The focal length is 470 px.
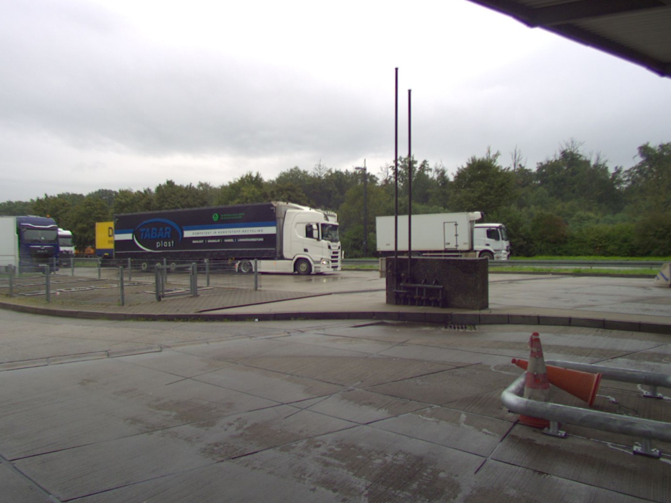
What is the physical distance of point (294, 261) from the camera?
25953 mm

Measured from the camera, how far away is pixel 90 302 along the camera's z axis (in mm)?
11234

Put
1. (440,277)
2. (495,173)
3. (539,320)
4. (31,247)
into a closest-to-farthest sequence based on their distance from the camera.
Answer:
1. (539,320)
2. (440,277)
3. (31,247)
4. (495,173)

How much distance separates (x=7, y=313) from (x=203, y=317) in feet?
19.0

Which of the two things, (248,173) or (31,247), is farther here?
(248,173)

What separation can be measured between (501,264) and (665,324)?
70.1 ft

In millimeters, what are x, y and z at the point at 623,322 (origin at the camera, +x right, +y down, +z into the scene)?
(4896, 1181, 8488)

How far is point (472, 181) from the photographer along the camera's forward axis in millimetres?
45149

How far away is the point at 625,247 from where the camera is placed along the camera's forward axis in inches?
1560

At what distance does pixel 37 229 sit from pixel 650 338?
31.3 meters

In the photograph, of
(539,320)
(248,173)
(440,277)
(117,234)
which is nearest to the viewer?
(539,320)

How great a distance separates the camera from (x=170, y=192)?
59.3 meters

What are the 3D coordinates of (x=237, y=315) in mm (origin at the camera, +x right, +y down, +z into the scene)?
(-2015, 1271, 9459)

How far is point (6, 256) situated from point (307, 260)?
15.1 meters

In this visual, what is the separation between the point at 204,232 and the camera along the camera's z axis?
2805cm

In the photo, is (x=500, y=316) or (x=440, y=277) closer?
(x=500, y=316)

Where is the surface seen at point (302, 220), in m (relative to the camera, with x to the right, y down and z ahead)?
(-1.85, -1.67, 25.54)

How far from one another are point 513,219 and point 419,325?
3536 cm

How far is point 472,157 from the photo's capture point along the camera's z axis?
152 ft

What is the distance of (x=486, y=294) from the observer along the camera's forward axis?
33.0 feet

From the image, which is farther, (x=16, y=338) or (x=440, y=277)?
(x=440, y=277)

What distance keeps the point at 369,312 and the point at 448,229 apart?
28.5 meters

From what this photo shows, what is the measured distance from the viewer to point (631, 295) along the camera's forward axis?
47.1ft
